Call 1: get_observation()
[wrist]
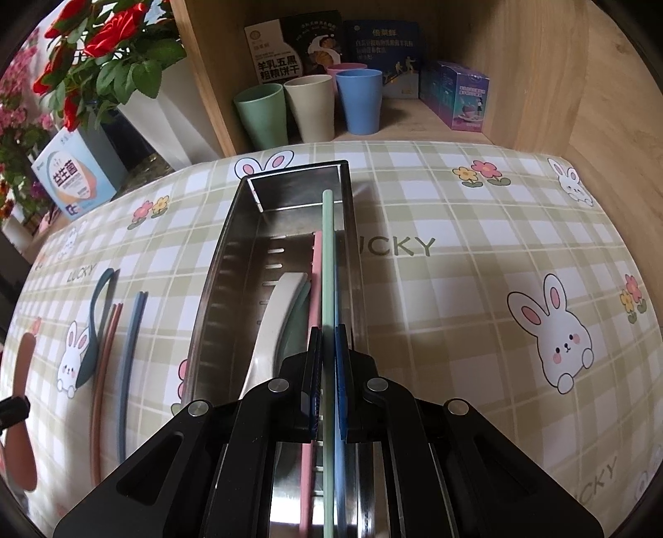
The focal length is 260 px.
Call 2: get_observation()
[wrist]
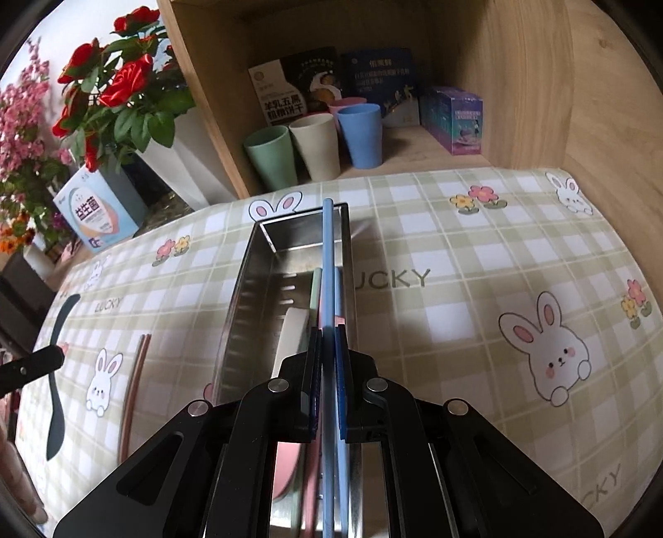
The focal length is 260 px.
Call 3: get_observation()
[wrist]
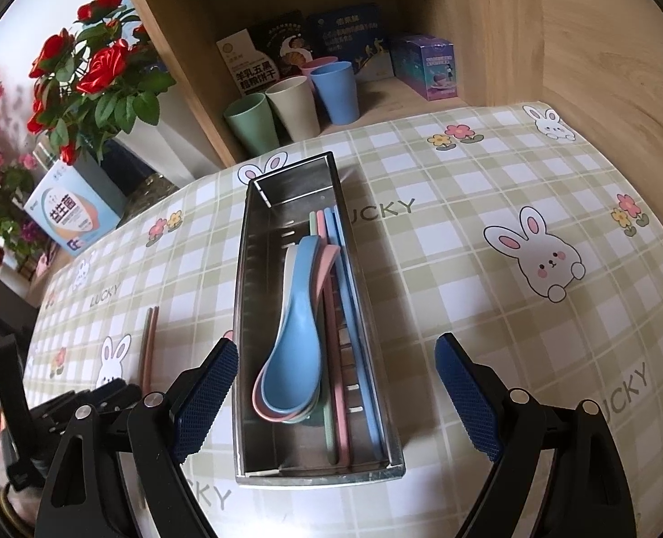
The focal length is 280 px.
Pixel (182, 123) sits 0.336 m from the camera.
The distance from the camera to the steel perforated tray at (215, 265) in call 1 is 0.156 m.
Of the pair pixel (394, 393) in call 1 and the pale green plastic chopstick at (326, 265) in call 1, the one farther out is the pale green plastic chopstick at (326, 265) in call 1.
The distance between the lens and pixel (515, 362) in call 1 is 0.130 m.
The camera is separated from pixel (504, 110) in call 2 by 0.255 m.
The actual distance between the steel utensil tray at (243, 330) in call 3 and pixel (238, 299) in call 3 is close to 0.026 m.
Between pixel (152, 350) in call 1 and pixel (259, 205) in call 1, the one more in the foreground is pixel (152, 350) in call 1.
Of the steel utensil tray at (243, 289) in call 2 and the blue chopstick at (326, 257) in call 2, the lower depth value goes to the blue chopstick.
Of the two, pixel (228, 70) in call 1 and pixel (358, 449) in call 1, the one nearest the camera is pixel (358, 449) in call 1.
